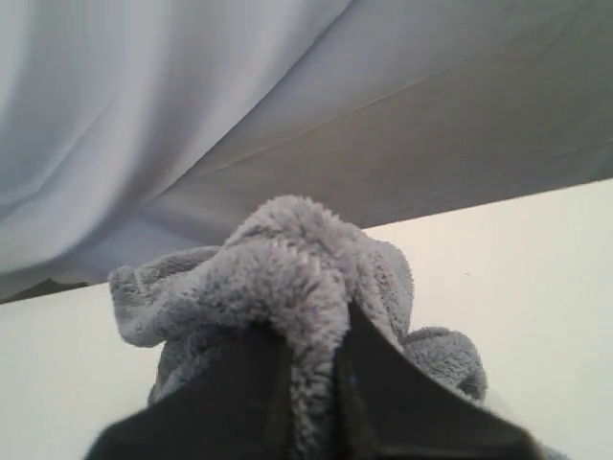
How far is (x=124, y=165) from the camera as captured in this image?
965 millimetres

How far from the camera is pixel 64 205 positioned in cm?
109.2

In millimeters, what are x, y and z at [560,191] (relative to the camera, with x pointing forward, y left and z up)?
(325, -174, 13)

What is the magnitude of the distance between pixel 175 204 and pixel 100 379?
25.50 inches

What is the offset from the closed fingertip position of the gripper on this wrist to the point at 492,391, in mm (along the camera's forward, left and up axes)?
(140, -100, -65)

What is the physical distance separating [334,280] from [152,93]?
0.807 metres

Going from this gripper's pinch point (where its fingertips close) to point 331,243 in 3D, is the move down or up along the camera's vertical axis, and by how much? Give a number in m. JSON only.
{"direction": "up", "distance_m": 0.026}

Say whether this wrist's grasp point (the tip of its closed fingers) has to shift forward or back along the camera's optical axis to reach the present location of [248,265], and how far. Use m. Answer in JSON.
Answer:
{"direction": "back", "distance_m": 0.023}

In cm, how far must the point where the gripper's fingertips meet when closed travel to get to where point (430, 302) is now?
21.3

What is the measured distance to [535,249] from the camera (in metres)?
0.304

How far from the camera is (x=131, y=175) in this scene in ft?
3.229

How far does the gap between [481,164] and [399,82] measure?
0.676 ft

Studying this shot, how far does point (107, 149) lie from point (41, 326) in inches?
19.13

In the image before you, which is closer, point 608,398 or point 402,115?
point 608,398

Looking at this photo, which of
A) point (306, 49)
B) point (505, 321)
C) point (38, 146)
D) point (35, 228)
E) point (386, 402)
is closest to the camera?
point (386, 402)

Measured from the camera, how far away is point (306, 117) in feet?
2.692

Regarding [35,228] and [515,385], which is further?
[35,228]

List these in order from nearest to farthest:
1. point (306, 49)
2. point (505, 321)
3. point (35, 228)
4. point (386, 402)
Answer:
point (386, 402) → point (505, 321) → point (306, 49) → point (35, 228)

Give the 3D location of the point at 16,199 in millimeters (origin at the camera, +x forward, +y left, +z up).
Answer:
(1103, 668, 25)

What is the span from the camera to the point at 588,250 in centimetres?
28.7

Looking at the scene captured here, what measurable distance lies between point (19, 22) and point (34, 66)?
0.252ft

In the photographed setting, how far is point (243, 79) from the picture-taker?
30.89 inches

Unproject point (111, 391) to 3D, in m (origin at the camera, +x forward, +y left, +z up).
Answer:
(0.408, 0.166, -0.155)

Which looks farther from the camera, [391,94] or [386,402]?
[391,94]

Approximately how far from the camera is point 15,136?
3.102 ft

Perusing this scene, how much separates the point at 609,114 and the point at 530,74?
14.0 cm

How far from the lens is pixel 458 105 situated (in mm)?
754
